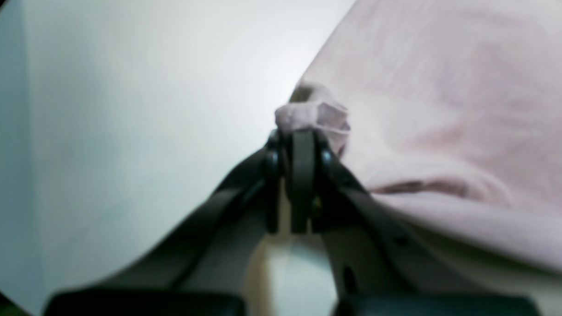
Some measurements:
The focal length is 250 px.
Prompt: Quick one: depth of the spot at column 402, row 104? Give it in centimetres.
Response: Approximately 19.9 cm.

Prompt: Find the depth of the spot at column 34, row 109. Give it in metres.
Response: It's roughly 0.194 m from the lens.

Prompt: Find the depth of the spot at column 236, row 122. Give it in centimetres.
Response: 19.7 cm or so.

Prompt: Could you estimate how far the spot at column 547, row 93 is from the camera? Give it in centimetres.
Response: Close to 20.4 cm.

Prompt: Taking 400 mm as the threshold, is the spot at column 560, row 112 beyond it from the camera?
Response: Nope.

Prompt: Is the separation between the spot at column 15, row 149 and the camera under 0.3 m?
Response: Yep.

